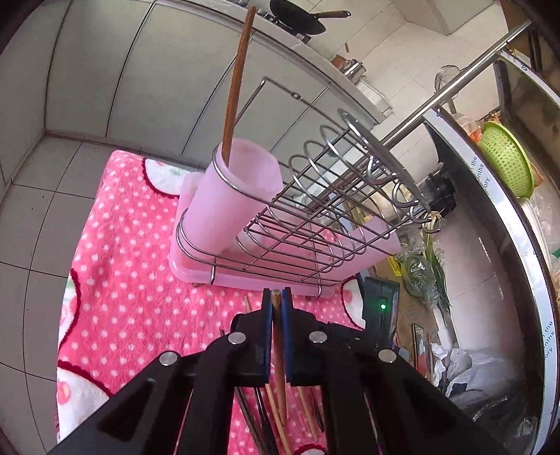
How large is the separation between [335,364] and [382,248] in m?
0.241

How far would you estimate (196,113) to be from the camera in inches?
31.25

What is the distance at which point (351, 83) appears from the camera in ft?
2.621

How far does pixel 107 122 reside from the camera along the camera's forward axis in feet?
2.142

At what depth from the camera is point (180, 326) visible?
21.3 centimetres

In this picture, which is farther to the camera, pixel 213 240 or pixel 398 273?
pixel 398 273

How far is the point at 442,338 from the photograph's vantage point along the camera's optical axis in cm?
59.6

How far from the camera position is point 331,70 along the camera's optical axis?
0.732 m

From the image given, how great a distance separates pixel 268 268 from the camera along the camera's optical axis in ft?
0.942

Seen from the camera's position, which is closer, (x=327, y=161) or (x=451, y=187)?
(x=451, y=187)

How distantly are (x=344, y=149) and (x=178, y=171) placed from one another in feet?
3.420

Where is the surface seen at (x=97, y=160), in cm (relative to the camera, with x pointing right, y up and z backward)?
(-80.4, 31.3, -69.8)

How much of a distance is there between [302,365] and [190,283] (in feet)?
0.734

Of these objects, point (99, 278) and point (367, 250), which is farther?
point (367, 250)

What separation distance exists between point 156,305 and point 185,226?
0.096 metres

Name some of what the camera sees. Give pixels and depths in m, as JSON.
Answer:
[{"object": "single pink cup", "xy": [225, 208], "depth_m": 0.174}]

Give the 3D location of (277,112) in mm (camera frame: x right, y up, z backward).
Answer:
(-8, 509, -889)

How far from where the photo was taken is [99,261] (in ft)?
0.601
